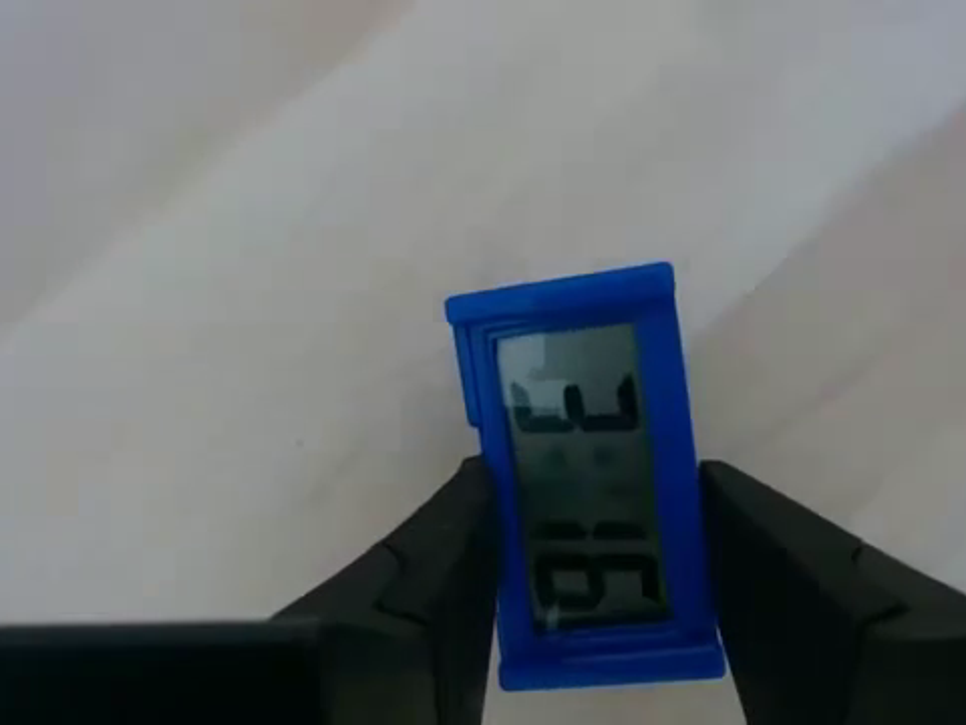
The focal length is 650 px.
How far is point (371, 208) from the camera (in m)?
0.127
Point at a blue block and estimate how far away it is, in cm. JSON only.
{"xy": [582, 474], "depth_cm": 10.0}
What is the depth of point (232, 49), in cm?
12.9
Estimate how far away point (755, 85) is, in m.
0.131
